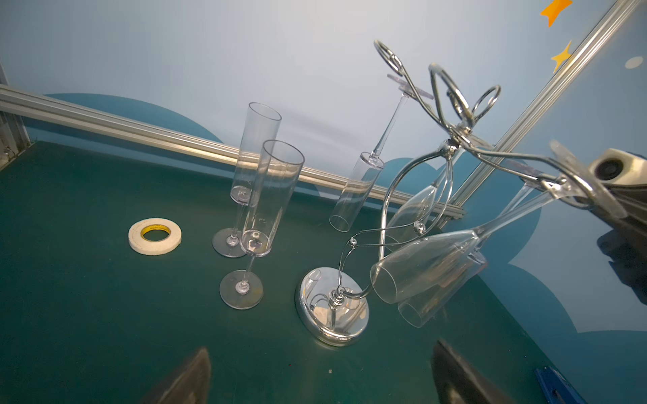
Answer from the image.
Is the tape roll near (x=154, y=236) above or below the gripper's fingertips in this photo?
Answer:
Above.
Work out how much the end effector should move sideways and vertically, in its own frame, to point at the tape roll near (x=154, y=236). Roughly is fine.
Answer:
Left 11 inches / down 4 inches.
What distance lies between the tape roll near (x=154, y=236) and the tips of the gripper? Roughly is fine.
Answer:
16 inches.
